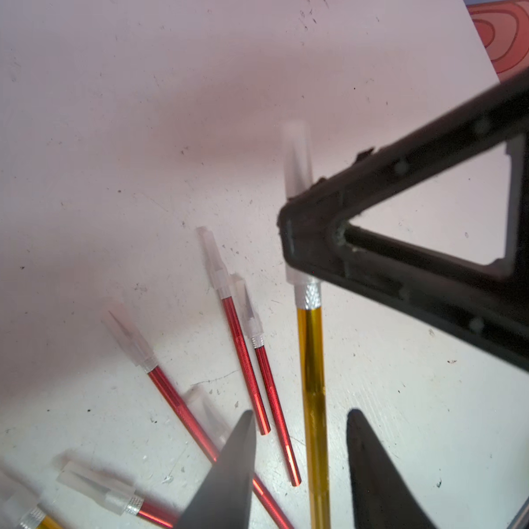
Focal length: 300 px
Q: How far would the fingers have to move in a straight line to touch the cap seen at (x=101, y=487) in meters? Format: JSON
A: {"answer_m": 0.155}
